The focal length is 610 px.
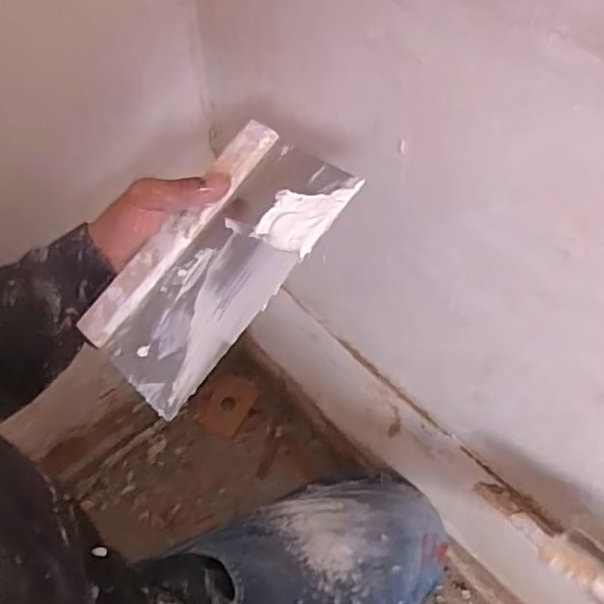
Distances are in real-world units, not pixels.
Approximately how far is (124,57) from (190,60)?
0.07 m

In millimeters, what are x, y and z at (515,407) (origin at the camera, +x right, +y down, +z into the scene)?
(181, 89, 520)

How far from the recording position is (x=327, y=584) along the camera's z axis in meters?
0.58

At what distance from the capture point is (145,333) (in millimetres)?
424

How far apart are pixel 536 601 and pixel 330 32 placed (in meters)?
0.65

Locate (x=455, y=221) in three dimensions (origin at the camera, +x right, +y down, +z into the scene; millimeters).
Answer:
(111, -58, 444)

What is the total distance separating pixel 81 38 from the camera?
21.12 inches

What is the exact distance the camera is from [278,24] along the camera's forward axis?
0.50 metres

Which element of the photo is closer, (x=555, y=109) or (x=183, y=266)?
(x=555, y=109)

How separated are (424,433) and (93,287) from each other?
0.40 m

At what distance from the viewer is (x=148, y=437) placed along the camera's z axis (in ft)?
3.14

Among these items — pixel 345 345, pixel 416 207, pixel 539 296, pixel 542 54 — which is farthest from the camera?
pixel 345 345

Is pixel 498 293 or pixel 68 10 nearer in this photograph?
pixel 498 293

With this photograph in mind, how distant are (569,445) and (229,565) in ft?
1.03

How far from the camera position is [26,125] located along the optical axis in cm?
56.7

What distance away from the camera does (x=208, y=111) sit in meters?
0.66

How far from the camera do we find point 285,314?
0.78 meters

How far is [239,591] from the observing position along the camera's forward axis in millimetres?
535

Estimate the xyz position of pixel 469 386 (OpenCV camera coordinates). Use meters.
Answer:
(0.151, 0.076, 0.555)

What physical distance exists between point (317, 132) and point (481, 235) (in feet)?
0.59

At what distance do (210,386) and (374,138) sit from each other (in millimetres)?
634

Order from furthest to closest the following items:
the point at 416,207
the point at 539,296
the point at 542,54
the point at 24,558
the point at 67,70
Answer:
1. the point at 67,70
2. the point at 416,207
3. the point at 539,296
4. the point at 542,54
5. the point at 24,558

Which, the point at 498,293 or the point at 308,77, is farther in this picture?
the point at 308,77
